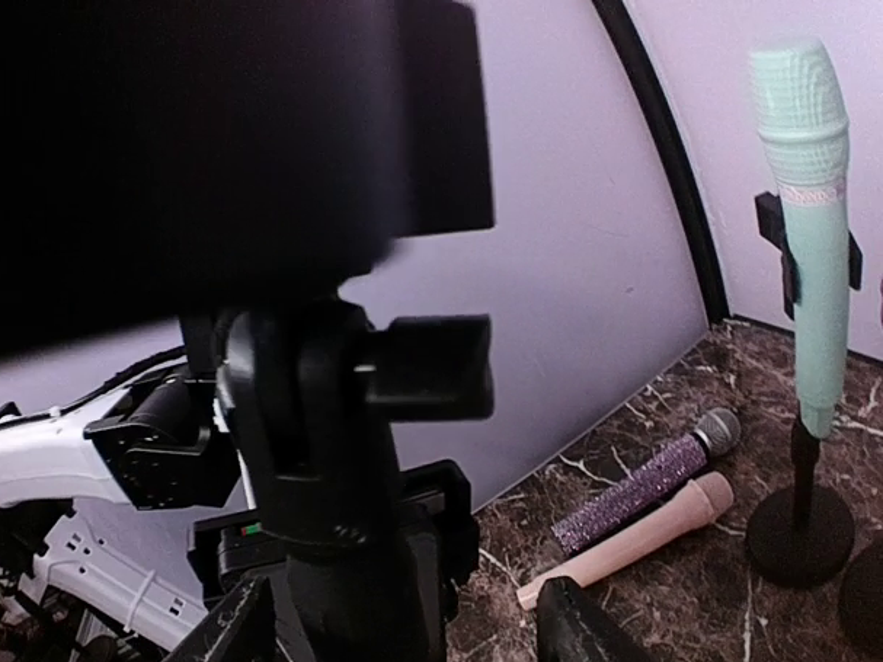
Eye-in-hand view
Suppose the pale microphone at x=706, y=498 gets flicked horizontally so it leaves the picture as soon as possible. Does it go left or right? right
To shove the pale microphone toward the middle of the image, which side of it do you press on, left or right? right
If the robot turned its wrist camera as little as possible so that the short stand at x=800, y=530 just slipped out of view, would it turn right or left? left
